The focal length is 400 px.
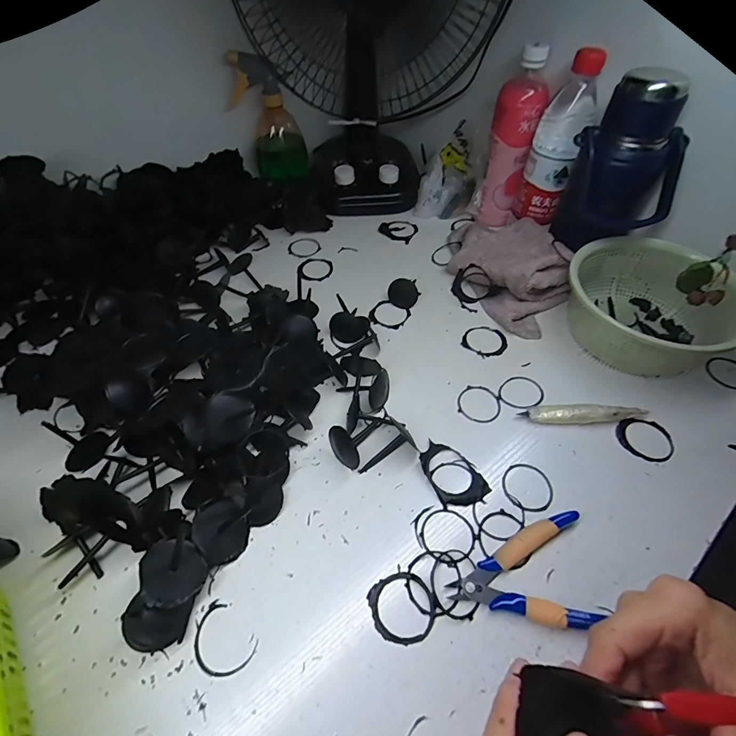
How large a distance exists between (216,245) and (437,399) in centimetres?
37.6

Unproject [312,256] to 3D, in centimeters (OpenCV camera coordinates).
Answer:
(-7.9, -16.0, 57.5)

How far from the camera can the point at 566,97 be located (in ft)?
1.571

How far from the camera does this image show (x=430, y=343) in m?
0.471

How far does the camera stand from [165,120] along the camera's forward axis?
23.12 inches

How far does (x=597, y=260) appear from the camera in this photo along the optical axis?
1.569ft

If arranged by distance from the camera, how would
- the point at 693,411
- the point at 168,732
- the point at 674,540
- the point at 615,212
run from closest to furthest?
the point at 168,732 < the point at 674,540 < the point at 693,411 < the point at 615,212

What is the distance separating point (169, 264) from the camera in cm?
51.6

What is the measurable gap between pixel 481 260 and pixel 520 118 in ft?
0.605

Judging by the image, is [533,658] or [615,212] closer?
[533,658]

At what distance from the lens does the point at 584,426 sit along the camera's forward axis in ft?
1.281

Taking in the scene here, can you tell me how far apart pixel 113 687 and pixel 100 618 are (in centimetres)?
4.8

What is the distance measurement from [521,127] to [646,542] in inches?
19.08

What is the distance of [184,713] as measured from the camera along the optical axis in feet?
0.864

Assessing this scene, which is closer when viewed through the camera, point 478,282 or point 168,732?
point 168,732

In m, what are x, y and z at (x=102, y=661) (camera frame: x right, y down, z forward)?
(-0.187, 0.206, 0.282)

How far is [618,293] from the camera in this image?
511 mm

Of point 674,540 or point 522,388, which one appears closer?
point 674,540

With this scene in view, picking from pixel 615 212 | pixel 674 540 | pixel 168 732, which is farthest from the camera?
pixel 615 212

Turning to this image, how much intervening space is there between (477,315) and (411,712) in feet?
1.274

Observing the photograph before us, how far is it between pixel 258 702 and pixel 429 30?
2.407 ft

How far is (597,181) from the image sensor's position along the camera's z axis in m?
0.437

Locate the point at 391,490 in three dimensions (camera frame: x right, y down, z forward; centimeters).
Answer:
(2.1, 10.9, 35.6)
